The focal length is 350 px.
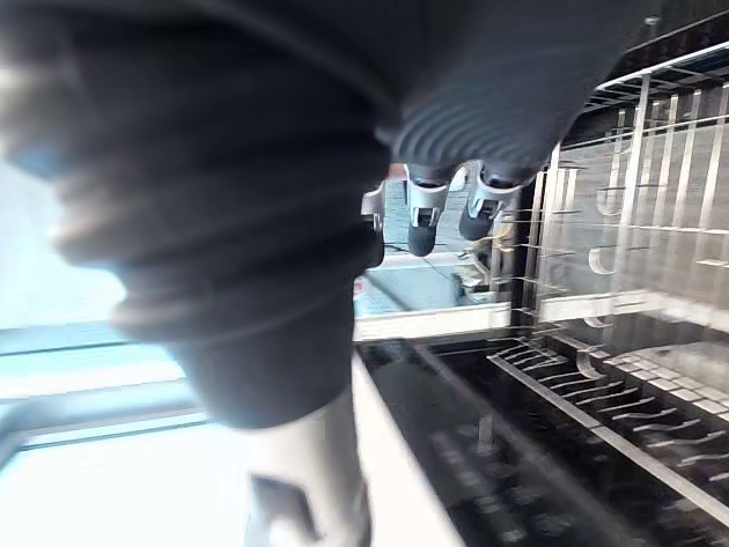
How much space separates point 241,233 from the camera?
0.05 m

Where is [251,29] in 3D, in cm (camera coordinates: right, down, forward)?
(-1.4, -3.0, 4.3)

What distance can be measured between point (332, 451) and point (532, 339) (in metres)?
0.55

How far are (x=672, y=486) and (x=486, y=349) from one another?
0.880ft

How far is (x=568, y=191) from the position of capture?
19.31 inches

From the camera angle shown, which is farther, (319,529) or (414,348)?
(414,348)

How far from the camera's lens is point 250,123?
49 mm

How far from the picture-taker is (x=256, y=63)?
0.05 meters

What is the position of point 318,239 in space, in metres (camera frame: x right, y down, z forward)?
(-0.008, -0.006, 0.063)

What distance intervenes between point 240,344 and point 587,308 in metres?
0.54

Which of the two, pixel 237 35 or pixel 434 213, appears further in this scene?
pixel 434 213

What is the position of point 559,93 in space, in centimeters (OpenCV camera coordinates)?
(3.0, -2.8, 5.7)

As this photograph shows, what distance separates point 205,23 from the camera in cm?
4.2

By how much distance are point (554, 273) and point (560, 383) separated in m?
0.16

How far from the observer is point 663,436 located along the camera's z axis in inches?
13.39

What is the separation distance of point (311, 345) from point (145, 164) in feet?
0.14

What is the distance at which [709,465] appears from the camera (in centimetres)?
30.0

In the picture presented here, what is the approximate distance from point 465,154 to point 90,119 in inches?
2.76

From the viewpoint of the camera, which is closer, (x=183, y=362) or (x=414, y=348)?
(x=183, y=362)

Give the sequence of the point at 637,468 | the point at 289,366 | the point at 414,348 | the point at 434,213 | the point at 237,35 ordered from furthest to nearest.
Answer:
the point at 414,348, the point at 637,468, the point at 434,213, the point at 289,366, the point at 237,35

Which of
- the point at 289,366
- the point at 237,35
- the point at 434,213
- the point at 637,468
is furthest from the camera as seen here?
the point at 637,468

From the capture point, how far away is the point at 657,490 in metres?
0.28

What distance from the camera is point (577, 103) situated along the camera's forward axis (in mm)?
67
